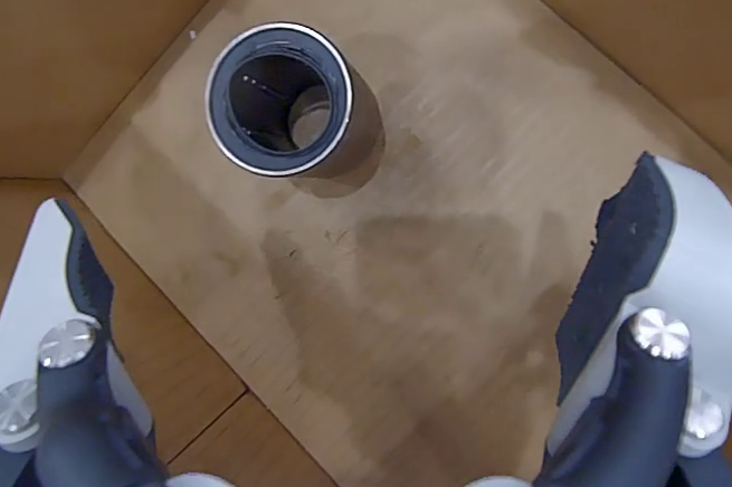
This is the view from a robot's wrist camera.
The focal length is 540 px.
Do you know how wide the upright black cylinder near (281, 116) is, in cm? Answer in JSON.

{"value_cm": 5.1}

